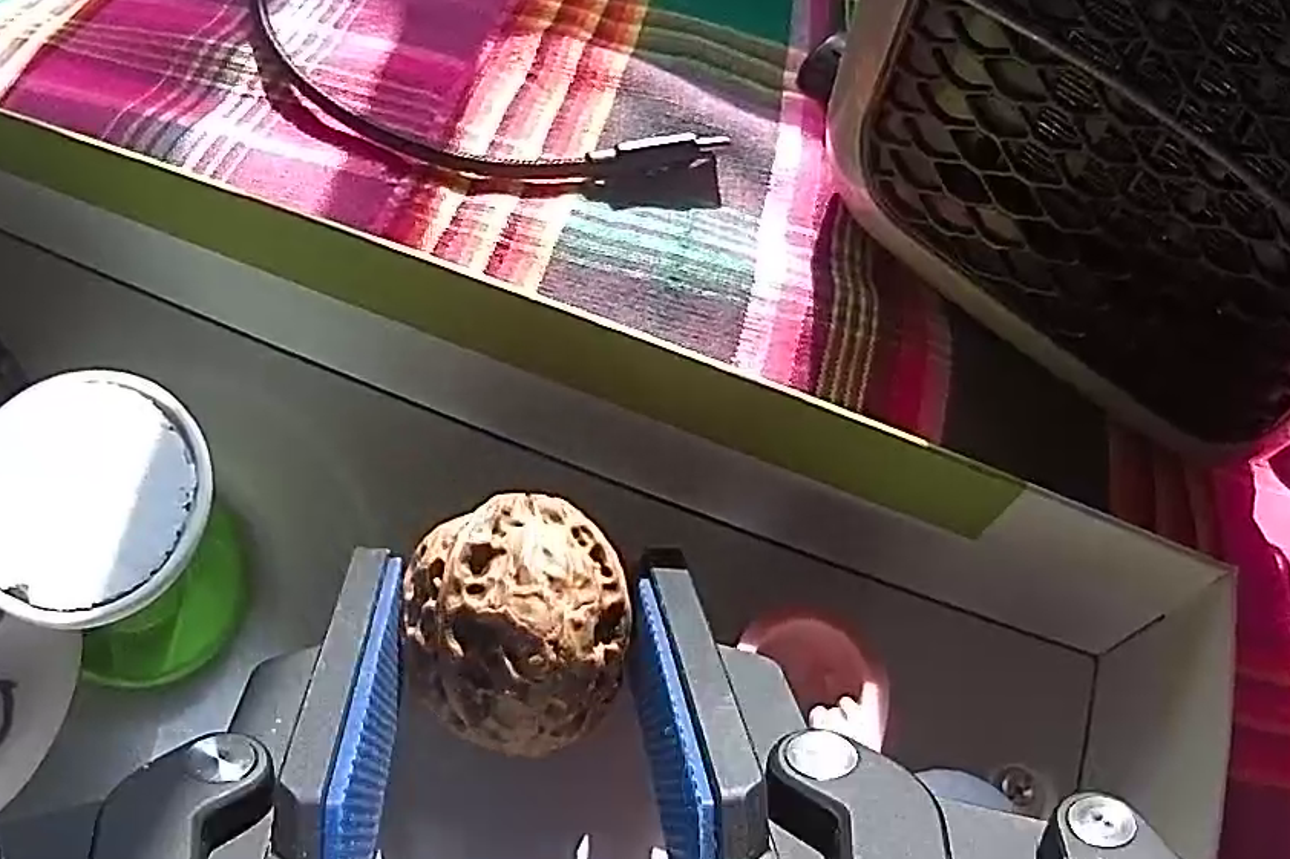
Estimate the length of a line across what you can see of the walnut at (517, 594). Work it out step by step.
Physical span ~ 3.2 cm
Endpoints: (517, 493), (517, 754)
Apparent span = 754 - 493 = 261 px
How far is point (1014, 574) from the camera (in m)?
0.117
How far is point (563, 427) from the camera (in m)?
0.135
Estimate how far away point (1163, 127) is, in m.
0.112
